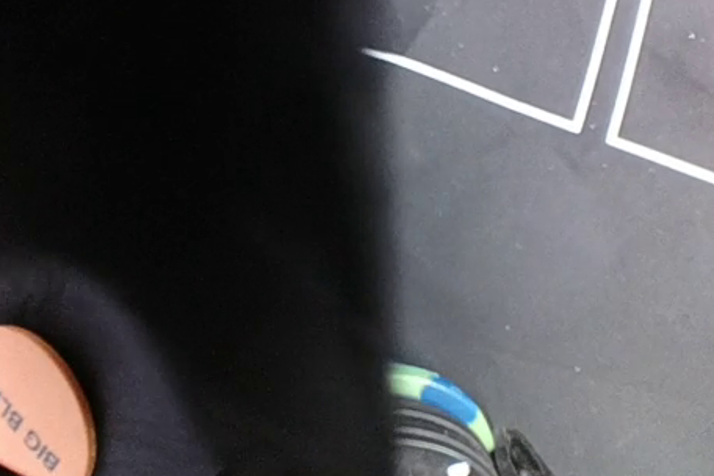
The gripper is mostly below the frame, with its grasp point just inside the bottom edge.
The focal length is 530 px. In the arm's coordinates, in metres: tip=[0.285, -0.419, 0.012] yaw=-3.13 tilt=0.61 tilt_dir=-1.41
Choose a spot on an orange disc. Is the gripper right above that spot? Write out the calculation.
Orange disc: at (22, 412)
Where the gripper would land: (386, 445)
Offset right in the image ≈ -0.091 m
Offset up in the image ≈ -0.003 m
Image right, in the arm's axes = (cos(yaw), sin(yaw)) = (cos(-3.13), sin(-3.13)) = (-1.000, -0.012)
Image up, in the arm's axes = (-sin(yaw), cos(yaw)) = (0.012, -1.000)
Move = offset right × image right + offset up × image up = -0.091 × (-1.000, -0.012) + (-0.003) × (0.012, -1.000) = (0.091, 0.004) m
Target = tip + move = (0.285, -0.419) + (0.091, 0.004) = (0.376, -0.415) m
Distance to move = √(0.091² + 0.004²) = 0.091 m
Lined up (within 0.02 m)? 0.091 ≥ 0.02, so no
